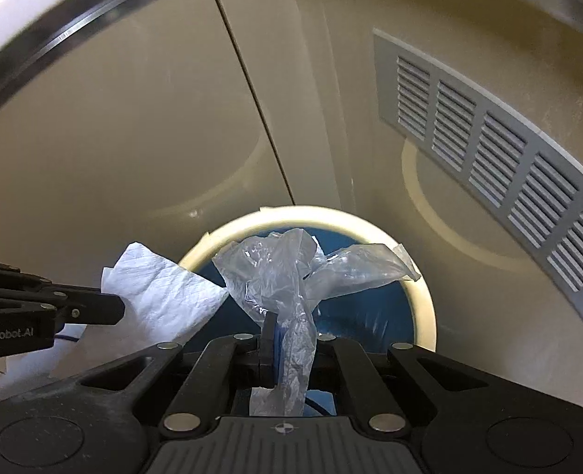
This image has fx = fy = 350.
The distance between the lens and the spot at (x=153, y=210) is 0.33 metres.
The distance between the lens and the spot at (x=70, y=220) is 0.28 metres.
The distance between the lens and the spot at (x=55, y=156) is 0.23 metres.
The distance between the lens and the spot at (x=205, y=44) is 0.25 metres.
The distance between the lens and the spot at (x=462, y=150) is 0.20 metres.
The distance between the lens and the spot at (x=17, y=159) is 0.21 metres.
